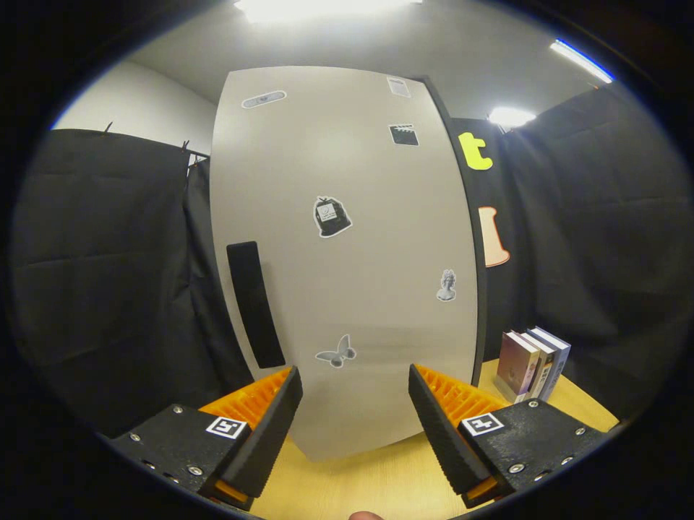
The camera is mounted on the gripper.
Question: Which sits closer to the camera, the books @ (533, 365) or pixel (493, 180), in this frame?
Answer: The books @ (533, 365)

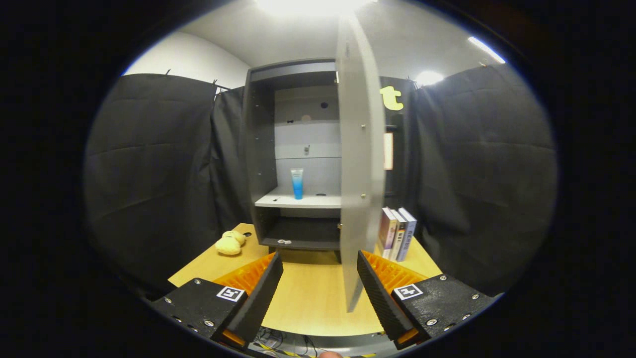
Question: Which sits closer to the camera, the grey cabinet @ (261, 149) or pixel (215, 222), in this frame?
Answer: The grey cabinet @ (261, 149)

